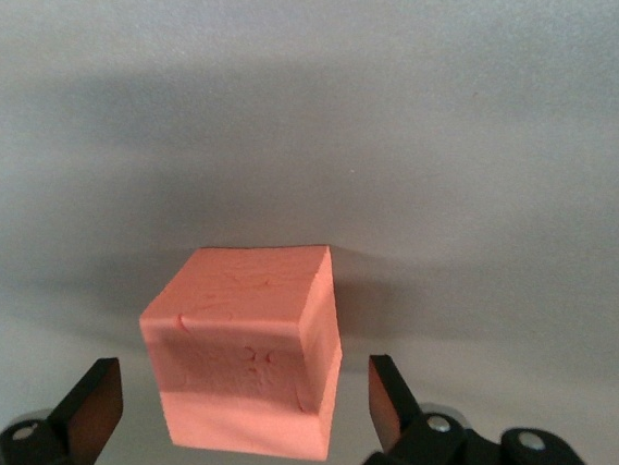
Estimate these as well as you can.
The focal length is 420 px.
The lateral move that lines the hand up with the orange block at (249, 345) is 0.3 cm right.
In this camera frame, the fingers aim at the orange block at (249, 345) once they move up.
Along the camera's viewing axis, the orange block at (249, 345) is 13.4 cm out.
